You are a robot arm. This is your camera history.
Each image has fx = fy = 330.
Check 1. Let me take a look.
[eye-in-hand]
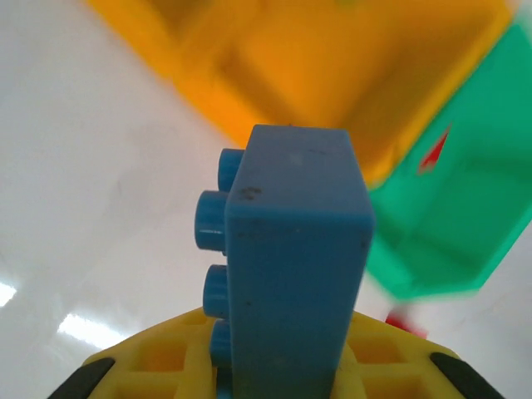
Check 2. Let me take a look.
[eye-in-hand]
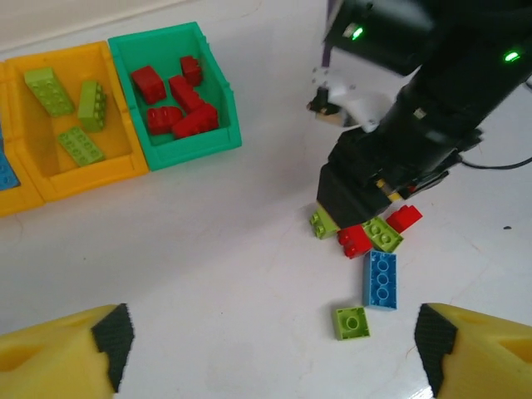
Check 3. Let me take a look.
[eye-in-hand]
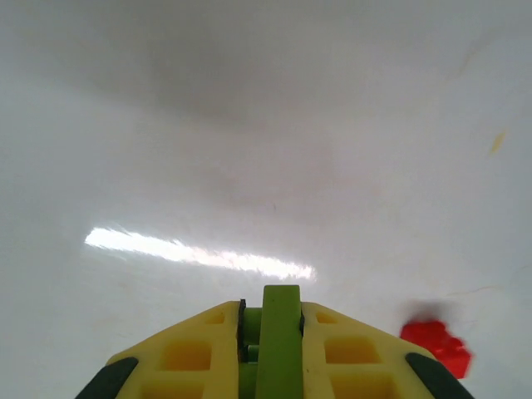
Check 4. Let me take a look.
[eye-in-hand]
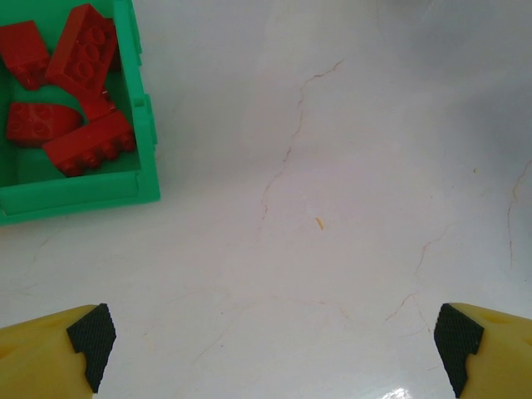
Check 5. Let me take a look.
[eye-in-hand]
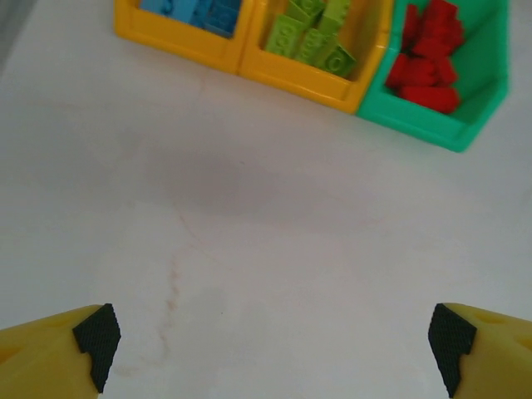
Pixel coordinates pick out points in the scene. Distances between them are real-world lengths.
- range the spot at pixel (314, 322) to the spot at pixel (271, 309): 4 cm.
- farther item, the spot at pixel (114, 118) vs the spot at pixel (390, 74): The spot at pixel (390, 74).
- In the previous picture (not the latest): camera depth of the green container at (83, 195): 24 cm.
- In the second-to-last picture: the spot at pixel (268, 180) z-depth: 31 cm.
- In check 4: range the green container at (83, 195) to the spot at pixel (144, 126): 7 cm.
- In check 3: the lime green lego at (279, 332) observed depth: 7 cm.
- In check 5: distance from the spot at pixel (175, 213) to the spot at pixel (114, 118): 11 cm.
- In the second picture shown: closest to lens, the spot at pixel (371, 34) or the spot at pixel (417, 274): The spot at pixel (371, 34).
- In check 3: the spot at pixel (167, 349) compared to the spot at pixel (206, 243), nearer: The spot at pixel (167, 349).
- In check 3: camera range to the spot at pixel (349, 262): 20 cm.
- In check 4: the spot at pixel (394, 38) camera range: 39 cm.
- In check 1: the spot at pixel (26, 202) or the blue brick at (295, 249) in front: The blue brick at (295, 249).
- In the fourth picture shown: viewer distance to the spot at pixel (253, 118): 32 cm.
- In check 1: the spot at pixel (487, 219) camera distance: 25 cm.
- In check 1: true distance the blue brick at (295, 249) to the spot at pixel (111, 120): 20 cm.
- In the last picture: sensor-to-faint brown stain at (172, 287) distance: 27 cm.
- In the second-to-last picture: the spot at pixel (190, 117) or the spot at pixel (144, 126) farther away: The spot at pixel (190, 117).
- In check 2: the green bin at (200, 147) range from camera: 41 cm.
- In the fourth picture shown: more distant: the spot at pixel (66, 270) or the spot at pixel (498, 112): The spot at pixel (498, 112).
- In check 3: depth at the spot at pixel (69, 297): 17 cm.
